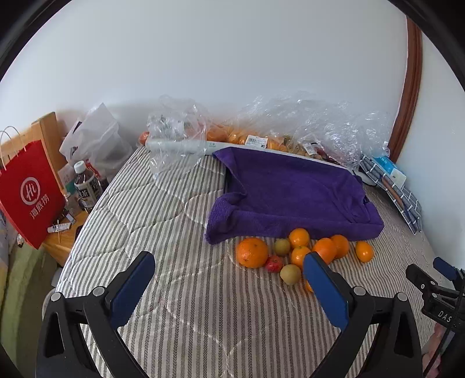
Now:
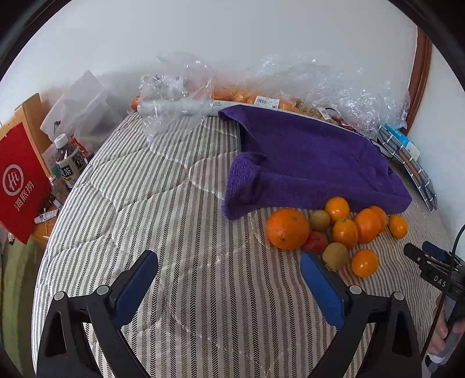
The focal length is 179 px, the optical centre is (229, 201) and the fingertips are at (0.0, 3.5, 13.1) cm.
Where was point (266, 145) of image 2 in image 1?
[252, 183]
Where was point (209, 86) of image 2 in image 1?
[203, 132]
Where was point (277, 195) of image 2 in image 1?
[250, 227]
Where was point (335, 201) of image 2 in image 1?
[297, 231]
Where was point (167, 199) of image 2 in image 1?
[167, 226]
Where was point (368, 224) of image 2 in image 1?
[322, 250]
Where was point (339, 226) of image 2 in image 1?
[296, 251]
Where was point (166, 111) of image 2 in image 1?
[169, 152]
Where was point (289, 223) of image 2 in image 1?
[251, 249]
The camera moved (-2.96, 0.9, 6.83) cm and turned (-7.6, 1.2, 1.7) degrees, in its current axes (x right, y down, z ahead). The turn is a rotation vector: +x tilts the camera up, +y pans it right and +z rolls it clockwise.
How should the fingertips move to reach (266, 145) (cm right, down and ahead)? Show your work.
Same point in image 1: (252, 183)
Lens distortion: too large to triangulate
Depth by eye ≈ 27.0 cm
Right of the camera ≈ 5.9 cm
Down from the camera ≈ -8.9 cm
From the fingertips = (right, down, depth) - fingertips = (5.9, -8.9, 27.0) - (0.0, 3.5, 13.1) = (5.9, -12.4, 13.9) cm
Between the fingers? no
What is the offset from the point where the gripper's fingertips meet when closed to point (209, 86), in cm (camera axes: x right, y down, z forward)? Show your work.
Same point in image 1: (203, 132)
Lens distortion: too large to triangulate
Depth by eye ≈ 24.3 cm
Right of the camera ≈ -3.3 cm
Down from the camera ≈ -18.6 cm
From the fingertips = (right, down, depth) - fingertips = (-3.3, -18.6, 24.3) - (0.0, 3.5, 13.1) = (-3.3, -22.1, 11.2) cm
Between the fingers? no
